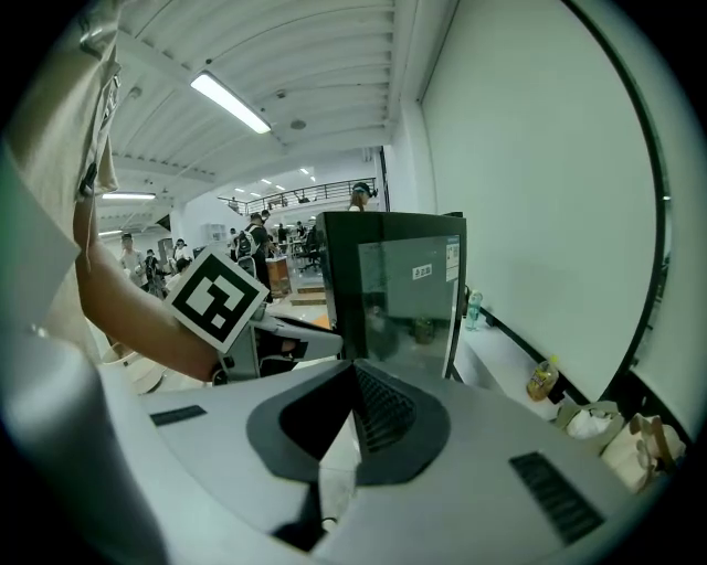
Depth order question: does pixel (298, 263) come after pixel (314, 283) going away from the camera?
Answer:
yep
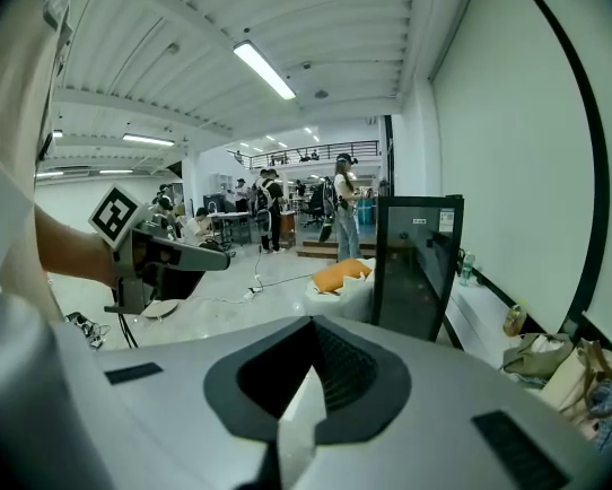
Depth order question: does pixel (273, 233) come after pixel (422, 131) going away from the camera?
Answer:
yep
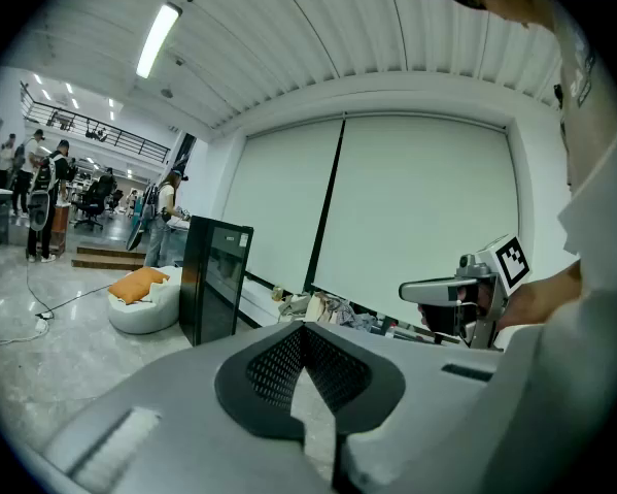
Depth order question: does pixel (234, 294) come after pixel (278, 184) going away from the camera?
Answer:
nope
